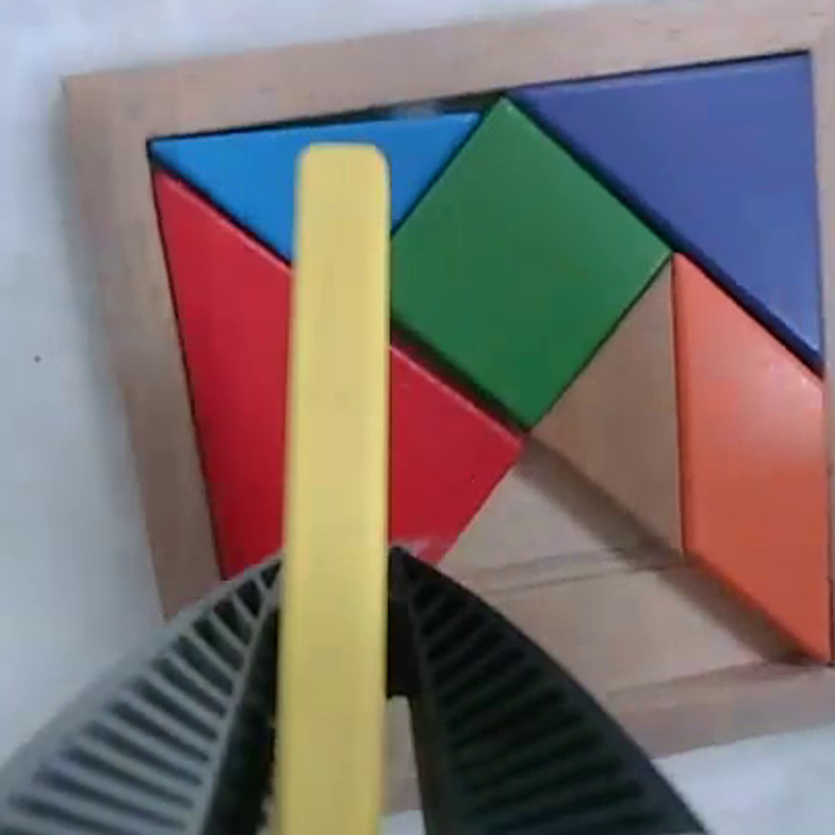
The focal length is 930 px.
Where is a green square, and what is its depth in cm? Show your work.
Pixel: (524, 259)
Edges: (438, 360), (587, 174)
Span in pixels = √((587 − 438)² + (360 − 174)²) = 238 px
Actual span ≈ 3.4 cm
Depth = focal length × actual span / span in pixels = 930 × 3.4 / 238 = 13.3 cm
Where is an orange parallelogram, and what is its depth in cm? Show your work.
Pixel: (749, 462)
Edges: (680, 461), (825, 455)
Span in pixels = √((825 − 680)² + (461 − 455)²) = 145 px
Actual span ≈ 2.3 cm
Depth = focal length × actual span / span in pixels = 930 × 2.3 / 145 = 14.8 cm
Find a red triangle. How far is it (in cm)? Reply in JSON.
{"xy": [234, 364], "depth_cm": 13.4}
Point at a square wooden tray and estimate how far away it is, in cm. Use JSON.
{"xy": [148, 335], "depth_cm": 13.0}
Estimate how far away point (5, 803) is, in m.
0.09
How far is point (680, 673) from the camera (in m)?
0.15
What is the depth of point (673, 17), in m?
0.13
